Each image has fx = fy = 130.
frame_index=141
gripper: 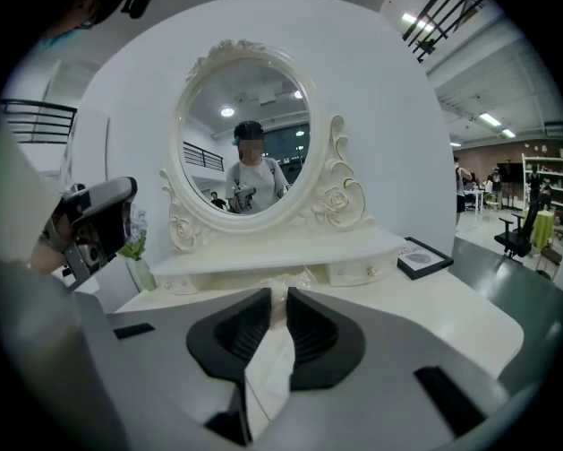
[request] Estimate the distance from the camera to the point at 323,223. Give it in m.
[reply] 0.368 metres.
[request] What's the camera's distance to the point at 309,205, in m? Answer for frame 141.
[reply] 0.360 metres.
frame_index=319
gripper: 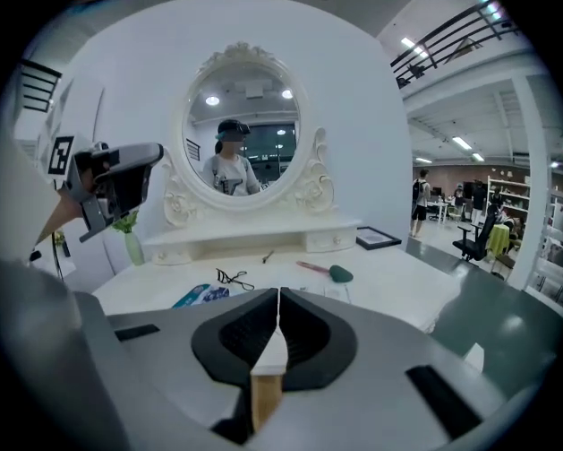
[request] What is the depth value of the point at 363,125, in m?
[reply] 0.437 metres.
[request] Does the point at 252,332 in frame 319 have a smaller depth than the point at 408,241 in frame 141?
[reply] Yes.
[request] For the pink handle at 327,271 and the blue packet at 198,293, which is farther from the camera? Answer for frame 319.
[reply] The pink handle.
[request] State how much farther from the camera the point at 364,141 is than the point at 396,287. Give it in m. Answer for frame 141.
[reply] 0.075 metres.
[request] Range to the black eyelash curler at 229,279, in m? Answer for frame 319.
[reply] 0.287 metres.
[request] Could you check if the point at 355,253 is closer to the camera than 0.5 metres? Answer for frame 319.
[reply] Yes.
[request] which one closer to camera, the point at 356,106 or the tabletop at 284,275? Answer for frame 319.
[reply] The tabletop at 284,275.
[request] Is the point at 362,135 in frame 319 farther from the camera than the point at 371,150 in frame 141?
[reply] Yes.
